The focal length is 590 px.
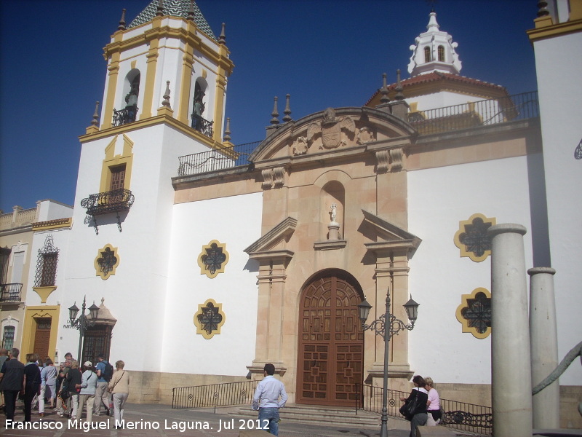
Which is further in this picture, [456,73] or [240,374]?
[456,73]

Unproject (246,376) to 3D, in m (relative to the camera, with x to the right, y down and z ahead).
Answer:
(-1.38, 4.85, 18.20)

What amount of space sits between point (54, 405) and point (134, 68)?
1328cm

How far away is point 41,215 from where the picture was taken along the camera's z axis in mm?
25516

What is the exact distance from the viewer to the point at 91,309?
1817 cm

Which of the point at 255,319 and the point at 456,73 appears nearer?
the point at 255,319

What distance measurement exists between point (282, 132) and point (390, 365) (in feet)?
26.6

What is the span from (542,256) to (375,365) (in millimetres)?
5083

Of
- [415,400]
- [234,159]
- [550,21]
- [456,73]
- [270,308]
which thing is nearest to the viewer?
[415,400]

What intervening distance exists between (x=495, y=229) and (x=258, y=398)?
4.31 meters

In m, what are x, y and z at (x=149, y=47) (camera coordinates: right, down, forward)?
(-5.60, -6.75, 23.36)

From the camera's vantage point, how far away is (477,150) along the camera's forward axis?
16141mm

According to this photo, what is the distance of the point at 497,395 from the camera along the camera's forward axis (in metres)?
6.68

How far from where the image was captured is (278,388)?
8.96 meters

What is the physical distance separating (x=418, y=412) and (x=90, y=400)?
7.34 meters

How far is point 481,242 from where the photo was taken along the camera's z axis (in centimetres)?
1547

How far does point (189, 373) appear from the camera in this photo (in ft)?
63.7

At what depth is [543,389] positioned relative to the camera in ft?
24.8

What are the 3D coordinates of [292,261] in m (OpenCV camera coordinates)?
(0.03, 1.34, 18.30)

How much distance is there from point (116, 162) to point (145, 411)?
32.0 ft

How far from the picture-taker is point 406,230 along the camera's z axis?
16422mm

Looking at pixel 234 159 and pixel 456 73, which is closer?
pixel 234 159

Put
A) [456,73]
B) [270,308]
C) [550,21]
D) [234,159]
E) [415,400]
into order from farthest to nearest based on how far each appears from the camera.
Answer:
[456,73] > [234,159] > [270,308] > [550,21] > [415,400]
